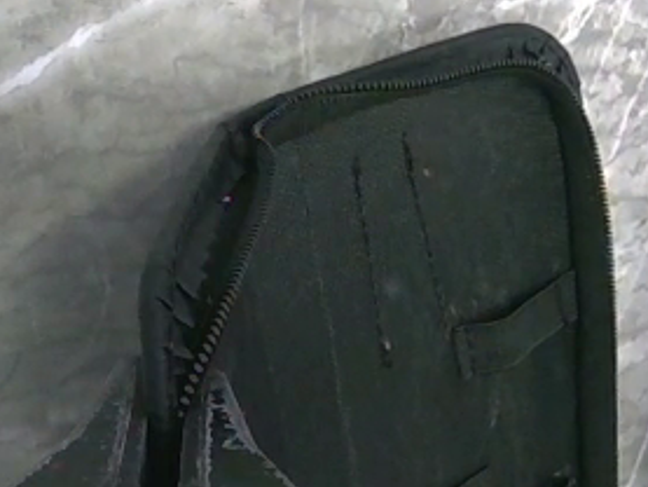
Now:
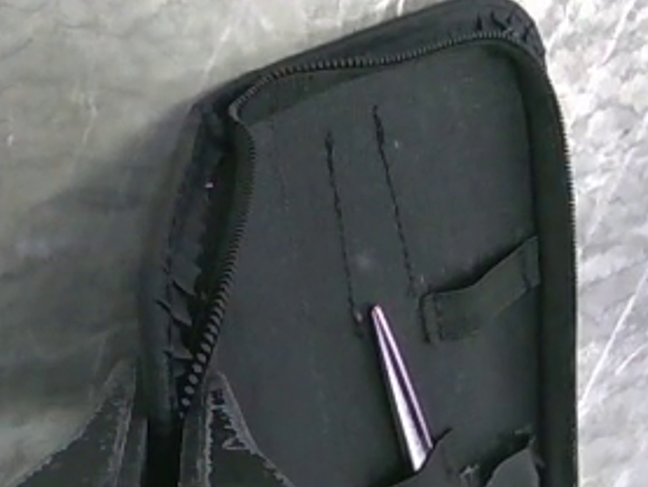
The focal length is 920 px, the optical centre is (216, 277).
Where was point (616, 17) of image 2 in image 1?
[618, 117]
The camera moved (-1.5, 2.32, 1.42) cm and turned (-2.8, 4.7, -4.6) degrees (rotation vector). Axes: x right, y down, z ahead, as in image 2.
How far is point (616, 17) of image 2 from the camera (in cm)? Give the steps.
Match in image 1: (618, 117)
Lens distortion: small
With the camera's turn undone = (618, 117) rotated by (2.8, -4.7, 4.6) degrees = (547, 105)
Shift in y = 105 − 17 = 88 px
Pixels from centre = 105 − 277 = -172 px
Depth = (focal length × move down − pixels from centre × move ahead) ÷ shift = (920 × 2.32 − (-172) × 1.42) ÷ 88 = (2134.4 − (-244.24)) ÷ 88 = 2378.64 ÷ 88 = 27.0 cm
